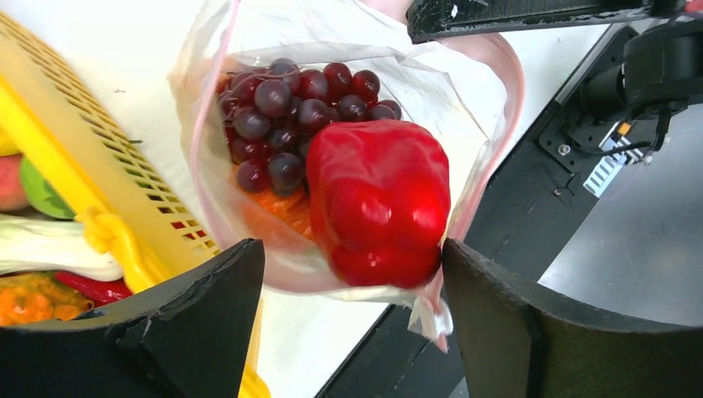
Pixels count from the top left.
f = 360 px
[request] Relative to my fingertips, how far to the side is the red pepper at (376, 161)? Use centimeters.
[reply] Right by 0.9 centimetres
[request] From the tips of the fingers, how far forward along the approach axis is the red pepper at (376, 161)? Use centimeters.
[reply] 2.4 centimetres
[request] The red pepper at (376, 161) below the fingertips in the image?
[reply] No
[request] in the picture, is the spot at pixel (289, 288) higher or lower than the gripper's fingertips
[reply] Lower
